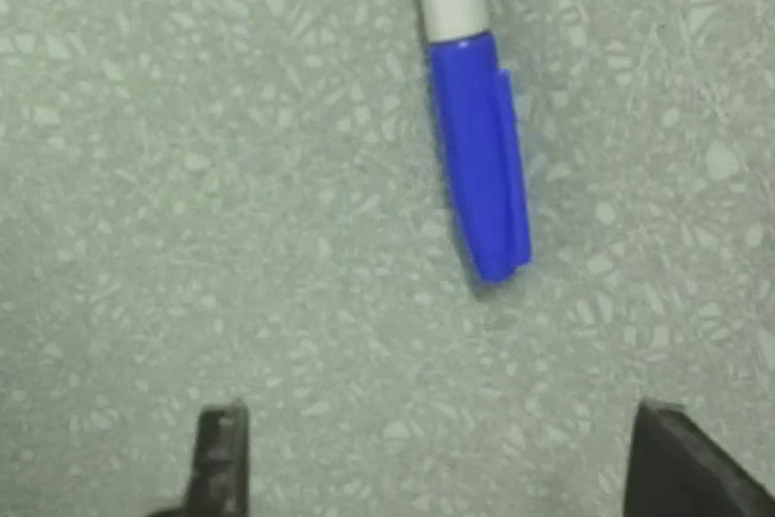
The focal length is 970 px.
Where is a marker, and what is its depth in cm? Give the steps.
Position in the image: (469, 80)
Endpoints: (430, 72), (497, 62)
Size in the image = sqrt((497 - 430)**2 + (72 - 62)**2) = 68 px
Real size ~ 1.3 cm
Depth = focal length * real size / size in the image = 970 * 1.3 / 68 = 18.5 cm
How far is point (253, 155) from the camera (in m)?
0.212
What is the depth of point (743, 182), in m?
0.201
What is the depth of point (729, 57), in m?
0.190
